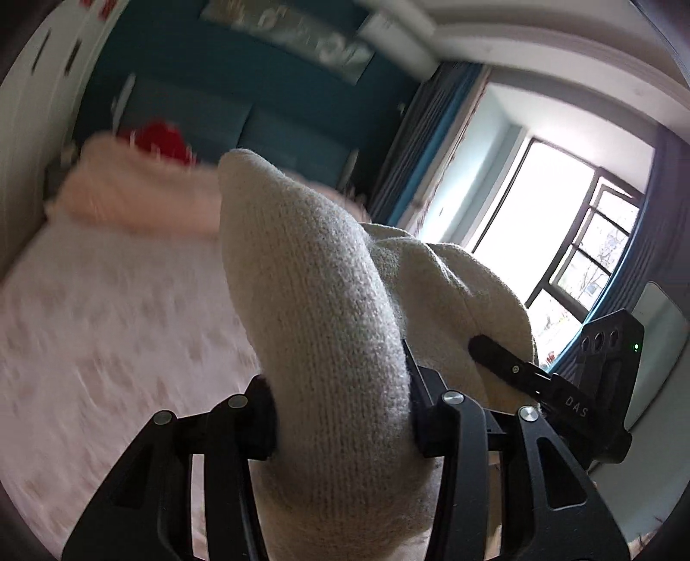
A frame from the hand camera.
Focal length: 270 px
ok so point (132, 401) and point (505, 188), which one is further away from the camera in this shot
point (505, 188)

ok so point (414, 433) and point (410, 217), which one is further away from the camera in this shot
point (410, 217)

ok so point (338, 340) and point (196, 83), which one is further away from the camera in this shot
point (196, 83)

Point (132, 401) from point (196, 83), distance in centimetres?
174.6

